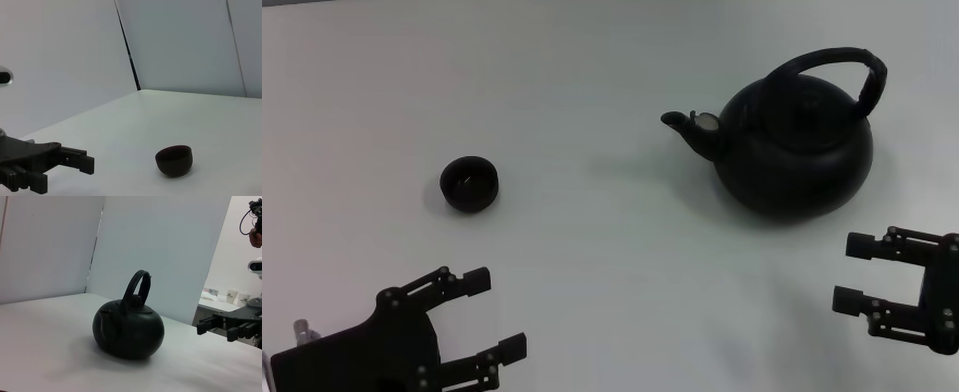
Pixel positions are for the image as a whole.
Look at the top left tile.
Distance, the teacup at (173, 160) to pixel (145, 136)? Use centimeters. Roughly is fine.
19 centimeters
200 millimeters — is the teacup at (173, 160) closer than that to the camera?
no
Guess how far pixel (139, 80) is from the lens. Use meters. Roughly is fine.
Roughly 1.07 meters from the viewpoint.
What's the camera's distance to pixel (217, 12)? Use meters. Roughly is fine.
Close to 0.74 meters.
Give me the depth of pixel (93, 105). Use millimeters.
I'd say 1005 millimeters.
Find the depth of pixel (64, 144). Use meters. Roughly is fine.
About 0.76 meters from the camera.
